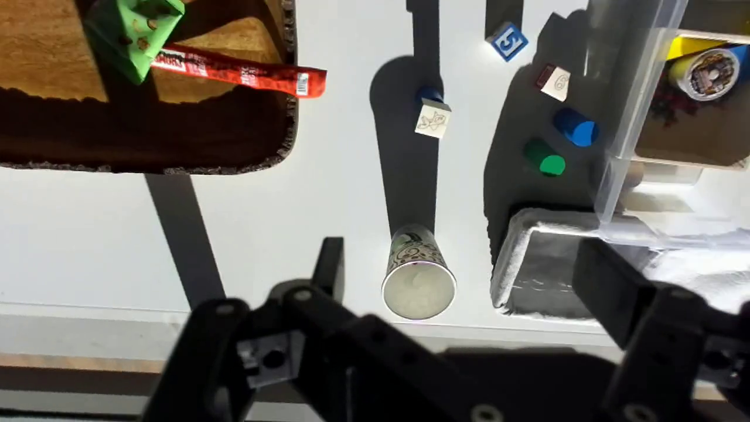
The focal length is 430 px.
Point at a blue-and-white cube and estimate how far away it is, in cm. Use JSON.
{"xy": [508, 42], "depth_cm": 45.7}
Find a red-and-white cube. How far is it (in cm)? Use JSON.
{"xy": [552, 82], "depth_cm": 47.5}
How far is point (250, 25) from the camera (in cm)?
46.4
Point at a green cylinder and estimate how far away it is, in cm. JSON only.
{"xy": [545, 157], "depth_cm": 48.6}
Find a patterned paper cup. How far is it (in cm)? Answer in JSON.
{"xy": [418, 276], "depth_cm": 51.4}
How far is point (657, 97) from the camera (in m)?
0.489
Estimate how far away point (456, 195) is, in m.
0.572
